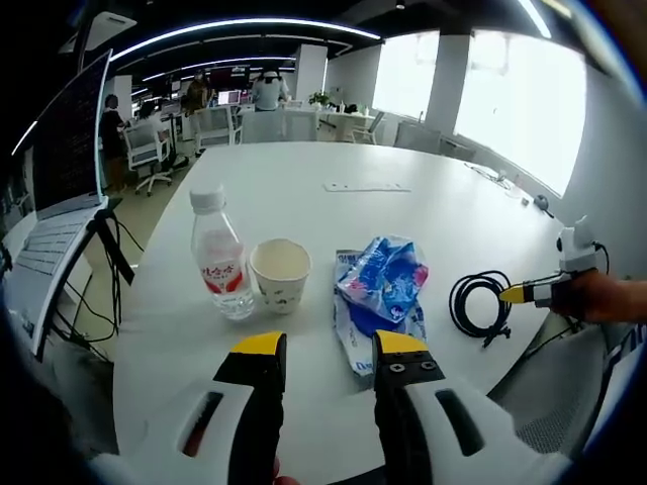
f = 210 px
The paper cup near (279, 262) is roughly 6 cm across.
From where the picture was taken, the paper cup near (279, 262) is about 27 cm away.
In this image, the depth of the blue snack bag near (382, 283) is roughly 29 cm.
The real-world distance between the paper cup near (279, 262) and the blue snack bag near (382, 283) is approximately 14 cm.
